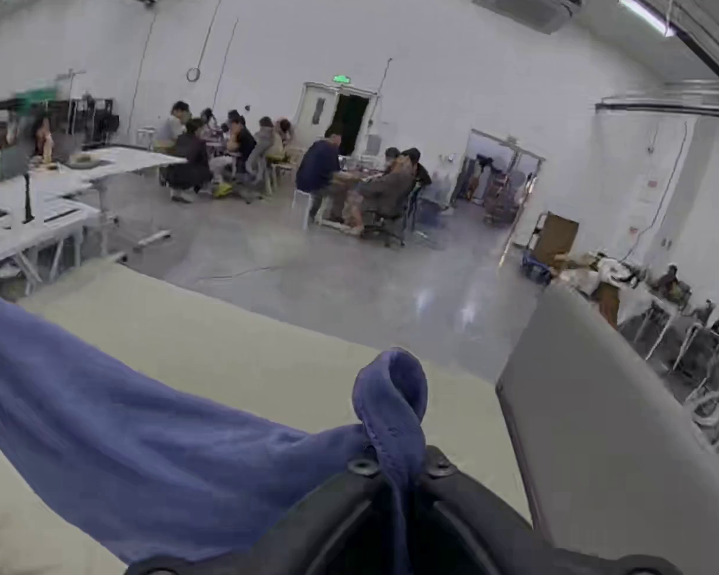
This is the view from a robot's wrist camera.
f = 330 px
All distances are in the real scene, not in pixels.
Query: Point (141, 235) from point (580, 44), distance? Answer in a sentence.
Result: A straight line from point (141, 235) to point (580, 44) would be 8.25 meters long.
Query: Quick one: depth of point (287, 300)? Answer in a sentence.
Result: In camera coordinates, point (287, 300) has a depth of 2.47 meters.
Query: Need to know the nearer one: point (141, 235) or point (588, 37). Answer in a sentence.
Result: Of point (588, 37) and point (141, 235), the one nearer the lens is point (141, 235).
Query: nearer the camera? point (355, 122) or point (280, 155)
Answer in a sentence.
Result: Looking at point (355, 122) and point (280, 155), the camera sits closer to point (280, 155).
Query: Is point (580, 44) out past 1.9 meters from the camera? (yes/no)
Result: Yes
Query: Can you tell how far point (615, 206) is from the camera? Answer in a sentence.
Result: The distance between the lens and point (615, 206) is 5.99 meters.
